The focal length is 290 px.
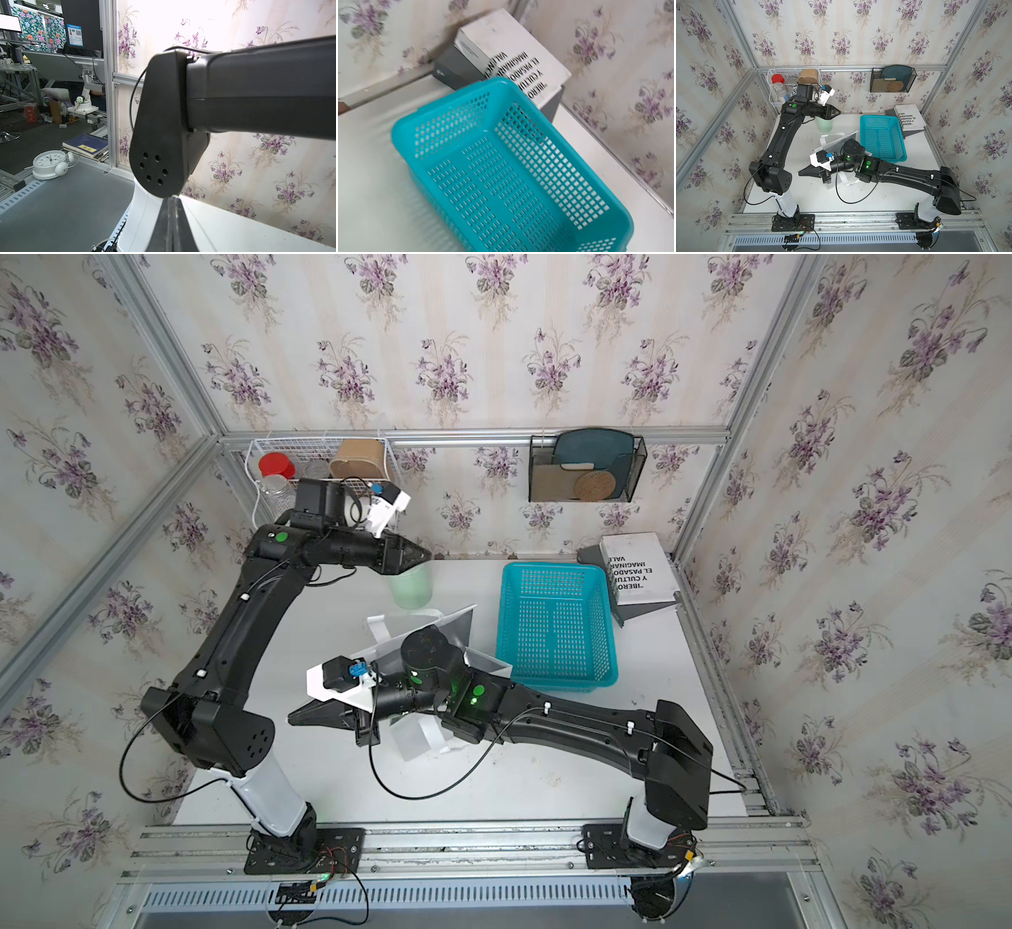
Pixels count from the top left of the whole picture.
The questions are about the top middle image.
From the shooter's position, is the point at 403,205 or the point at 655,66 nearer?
the point at 403,205

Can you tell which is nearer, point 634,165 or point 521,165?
point 521,165

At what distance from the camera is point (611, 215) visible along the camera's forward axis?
497 mm

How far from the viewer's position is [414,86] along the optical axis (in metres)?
0.61

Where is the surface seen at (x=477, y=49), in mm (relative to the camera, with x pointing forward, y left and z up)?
(632, 60, 141)

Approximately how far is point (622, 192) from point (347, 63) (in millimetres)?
618

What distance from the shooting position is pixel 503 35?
683mm

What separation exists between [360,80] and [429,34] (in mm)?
169

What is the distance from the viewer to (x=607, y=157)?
724mm

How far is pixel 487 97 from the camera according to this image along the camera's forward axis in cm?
55.1

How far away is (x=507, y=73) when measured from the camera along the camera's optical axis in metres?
0.62

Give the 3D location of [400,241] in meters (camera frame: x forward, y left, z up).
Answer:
(0.413, 0.158, -0.162)

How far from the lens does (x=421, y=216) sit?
1.473ft

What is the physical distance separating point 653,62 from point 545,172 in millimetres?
377

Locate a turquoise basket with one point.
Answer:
(510,197)

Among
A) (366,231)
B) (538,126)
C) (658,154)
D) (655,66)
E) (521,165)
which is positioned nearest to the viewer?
(366,231)

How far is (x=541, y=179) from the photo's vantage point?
565 millimetres

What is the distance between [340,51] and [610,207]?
0.51 metres
